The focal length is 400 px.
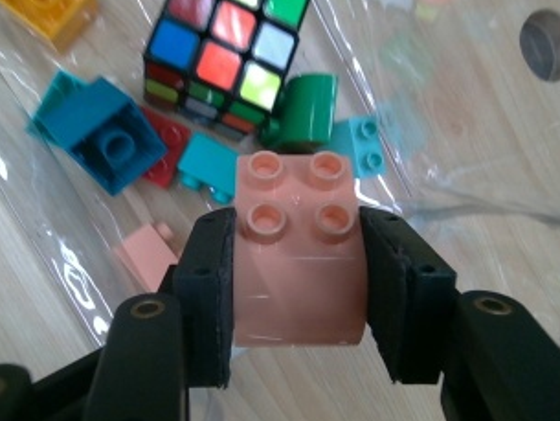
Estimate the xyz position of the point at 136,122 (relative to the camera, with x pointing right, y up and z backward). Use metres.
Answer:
(-0.059, 0.037, -0.163)

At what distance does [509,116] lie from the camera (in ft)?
0.887

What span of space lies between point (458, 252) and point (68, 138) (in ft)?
0.744

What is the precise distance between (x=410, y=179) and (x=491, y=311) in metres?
0.190

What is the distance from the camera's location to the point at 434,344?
0.072 metres

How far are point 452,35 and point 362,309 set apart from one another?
235 millimetres

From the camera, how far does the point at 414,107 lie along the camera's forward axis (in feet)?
0.816

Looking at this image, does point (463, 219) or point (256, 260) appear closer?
point (256, 260)

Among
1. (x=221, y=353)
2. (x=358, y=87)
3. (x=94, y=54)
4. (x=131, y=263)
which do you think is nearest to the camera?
(x=221, y=353)

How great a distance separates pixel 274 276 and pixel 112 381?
1.73 inches

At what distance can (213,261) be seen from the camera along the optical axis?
7.1 centimetres

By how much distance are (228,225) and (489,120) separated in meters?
0.238

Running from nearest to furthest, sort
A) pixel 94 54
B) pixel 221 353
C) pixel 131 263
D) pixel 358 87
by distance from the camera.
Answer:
pixel 221 353, pixel 131 263, pixel 94 54, pixel 358 87

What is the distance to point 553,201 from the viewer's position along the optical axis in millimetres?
279

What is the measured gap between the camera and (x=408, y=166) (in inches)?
9.70

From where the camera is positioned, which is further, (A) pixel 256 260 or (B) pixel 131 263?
(B) pixel 131 263

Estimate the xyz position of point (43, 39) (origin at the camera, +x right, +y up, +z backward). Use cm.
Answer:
(-11.1, 8.0, -18.1)

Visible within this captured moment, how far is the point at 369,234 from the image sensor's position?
0.089 metres

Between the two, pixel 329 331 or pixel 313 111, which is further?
pixel 313 111

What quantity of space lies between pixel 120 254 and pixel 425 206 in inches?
7.02

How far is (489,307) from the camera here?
66 mm

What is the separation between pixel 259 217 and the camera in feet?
0.309

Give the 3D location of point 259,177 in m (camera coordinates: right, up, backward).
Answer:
(-0.005, 0.008, -0.099)
